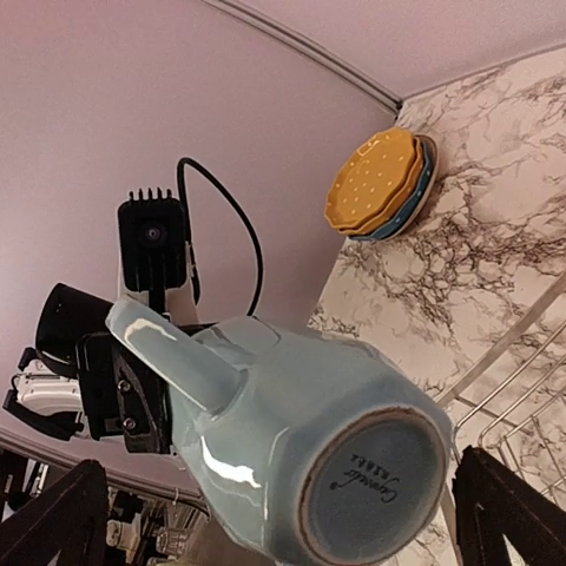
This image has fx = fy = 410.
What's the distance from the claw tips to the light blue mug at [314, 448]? approximately 2.0 centimetres
